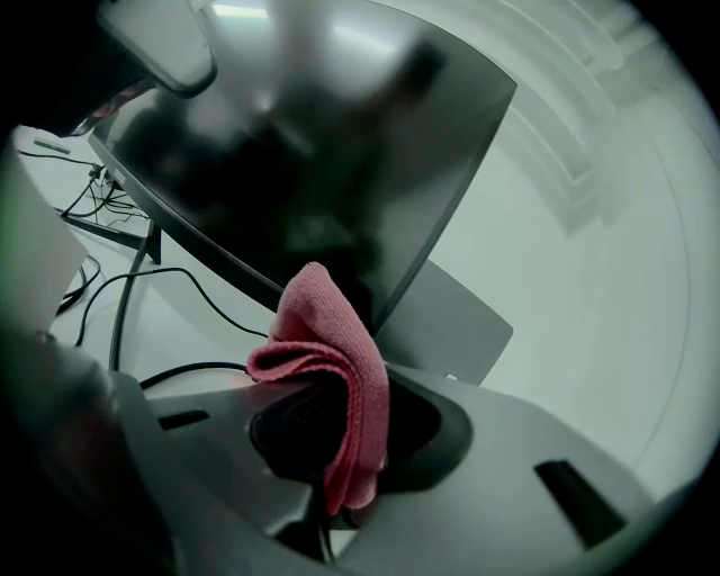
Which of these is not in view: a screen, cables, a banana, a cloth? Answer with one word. Banana
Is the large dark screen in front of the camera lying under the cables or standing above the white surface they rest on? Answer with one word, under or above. Above
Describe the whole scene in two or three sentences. A folded piece of fabric is held at the end of a grey gripper, seen through a round wide-angle view. Behind it is a large black screen with blurry reflections, with black cables running across a white surface to the left. The background on the right is pale and mostly plain.
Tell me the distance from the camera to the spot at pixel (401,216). 108 mm
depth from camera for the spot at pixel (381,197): 105 mm
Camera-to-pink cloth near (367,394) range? 77 mm
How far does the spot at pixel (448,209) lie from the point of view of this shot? 107 mm
